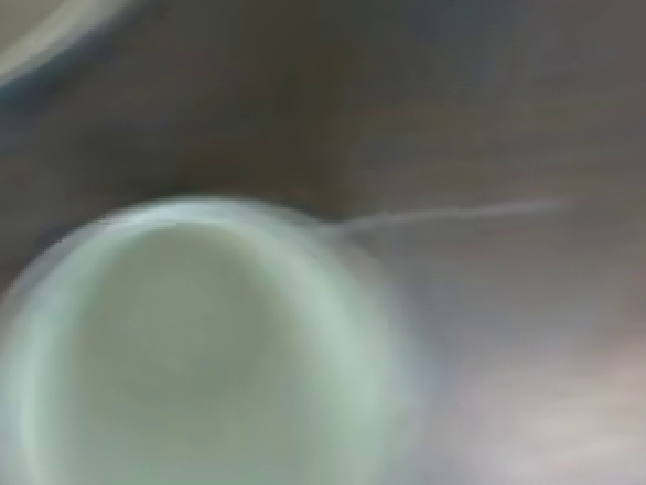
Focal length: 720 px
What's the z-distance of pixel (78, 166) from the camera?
22.8 centimetres
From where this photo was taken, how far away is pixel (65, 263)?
22.9 centimetres
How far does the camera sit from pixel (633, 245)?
29.2 centimetres
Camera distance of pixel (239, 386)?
25.0 centimetres
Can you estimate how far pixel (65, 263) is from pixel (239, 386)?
7.5 centimetres
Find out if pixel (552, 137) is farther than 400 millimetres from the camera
no
